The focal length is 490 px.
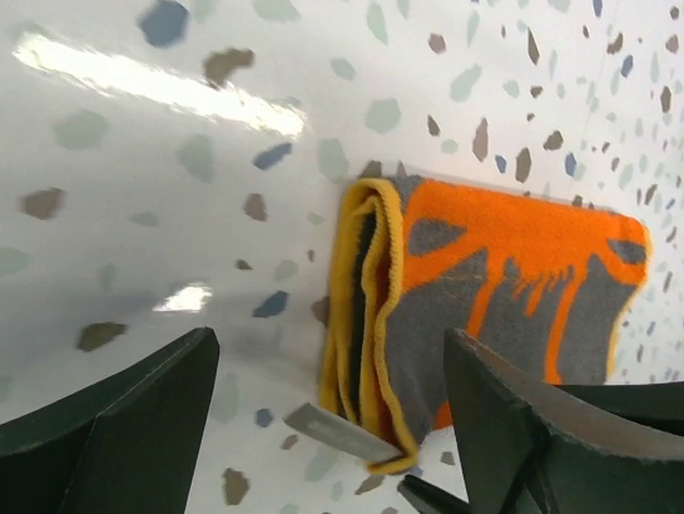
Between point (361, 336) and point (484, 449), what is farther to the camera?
point (361, 336)

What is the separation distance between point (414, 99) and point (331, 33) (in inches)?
1.93

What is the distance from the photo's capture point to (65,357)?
0.153m

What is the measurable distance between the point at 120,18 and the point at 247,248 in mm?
82

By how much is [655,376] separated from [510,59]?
1.305 feet

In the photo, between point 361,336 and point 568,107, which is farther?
point 568,107

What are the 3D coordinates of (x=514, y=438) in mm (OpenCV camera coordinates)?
(31, 32, 86)

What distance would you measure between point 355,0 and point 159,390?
6.09 inches

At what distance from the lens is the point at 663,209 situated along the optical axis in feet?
1.301

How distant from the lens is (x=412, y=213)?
19.8 cm

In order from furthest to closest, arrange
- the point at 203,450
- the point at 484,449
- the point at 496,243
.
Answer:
the point at 496,243 → the point at 203,450 → the point at 484,449

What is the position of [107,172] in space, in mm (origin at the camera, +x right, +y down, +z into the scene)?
(-71, -25, 148)

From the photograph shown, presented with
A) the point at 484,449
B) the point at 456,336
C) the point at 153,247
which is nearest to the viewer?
the point at 484,449

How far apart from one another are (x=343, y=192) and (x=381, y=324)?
0.056m

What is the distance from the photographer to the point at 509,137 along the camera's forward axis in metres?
0.256

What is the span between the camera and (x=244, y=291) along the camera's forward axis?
0.607 ft

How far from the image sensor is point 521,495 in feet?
0.271

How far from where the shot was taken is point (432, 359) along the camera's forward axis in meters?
0.234

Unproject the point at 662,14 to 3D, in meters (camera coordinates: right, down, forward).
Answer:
(0.217, -0.164, 0.322)

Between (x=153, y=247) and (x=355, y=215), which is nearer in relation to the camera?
(x=153, y=247)

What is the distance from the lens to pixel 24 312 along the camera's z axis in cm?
14.4

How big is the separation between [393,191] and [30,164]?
0.389 feet

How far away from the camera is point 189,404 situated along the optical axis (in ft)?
0.408
